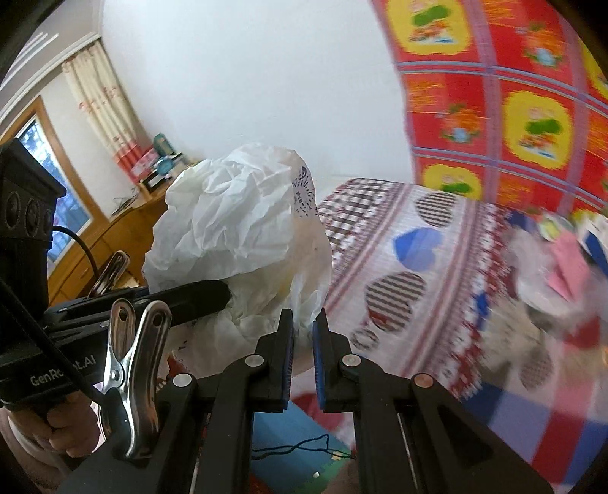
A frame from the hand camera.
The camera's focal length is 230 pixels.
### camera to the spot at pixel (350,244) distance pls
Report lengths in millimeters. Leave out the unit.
351

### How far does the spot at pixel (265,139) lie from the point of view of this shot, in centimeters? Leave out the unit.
62.7

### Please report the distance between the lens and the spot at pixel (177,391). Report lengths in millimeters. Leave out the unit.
63

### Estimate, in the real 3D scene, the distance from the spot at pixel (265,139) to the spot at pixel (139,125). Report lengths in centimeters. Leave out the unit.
175.9

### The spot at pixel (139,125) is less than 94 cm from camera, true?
No

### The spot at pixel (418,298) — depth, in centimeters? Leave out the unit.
25.0

